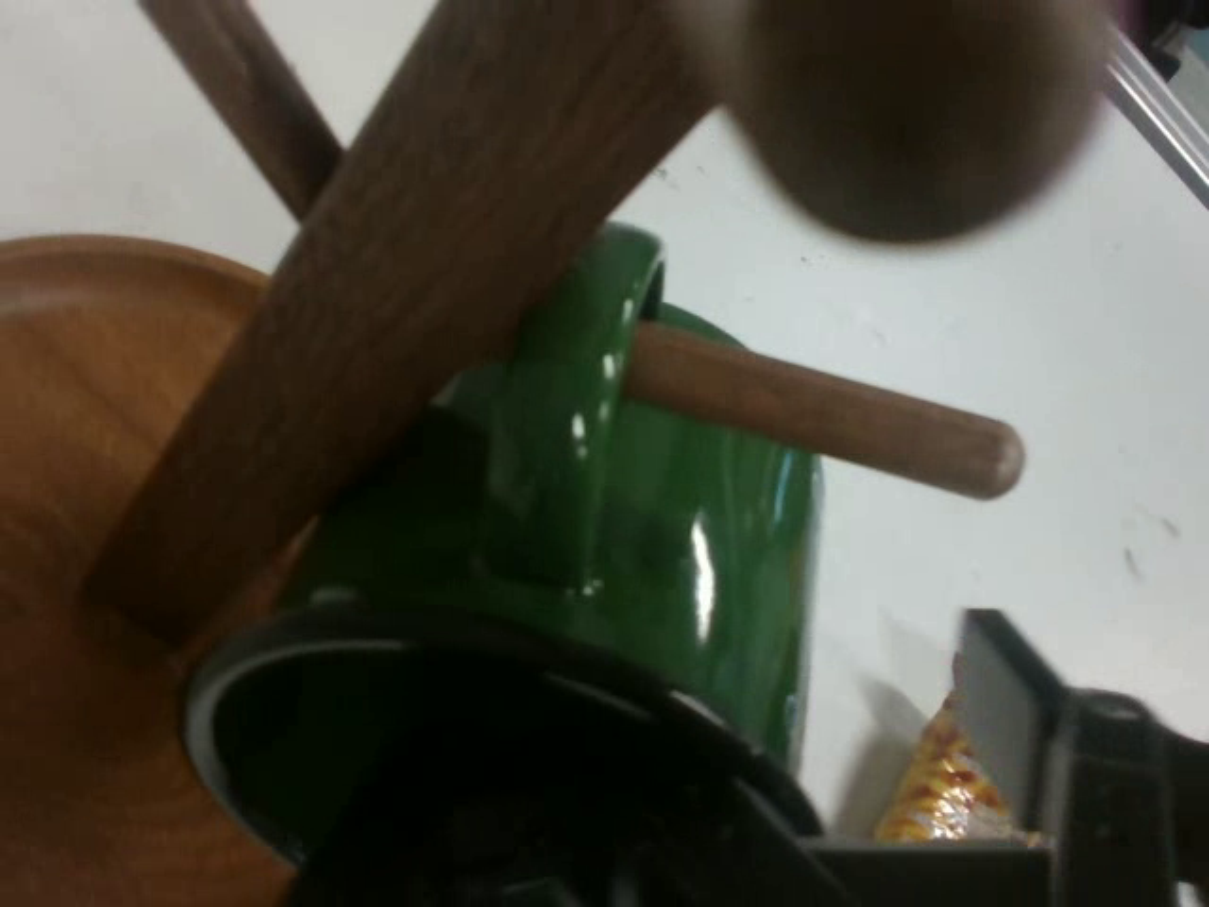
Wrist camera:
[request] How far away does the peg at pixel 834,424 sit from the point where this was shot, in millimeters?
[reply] It's about 129 mm away.
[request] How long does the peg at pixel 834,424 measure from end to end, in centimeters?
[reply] Around 4.5 cm, longest side.
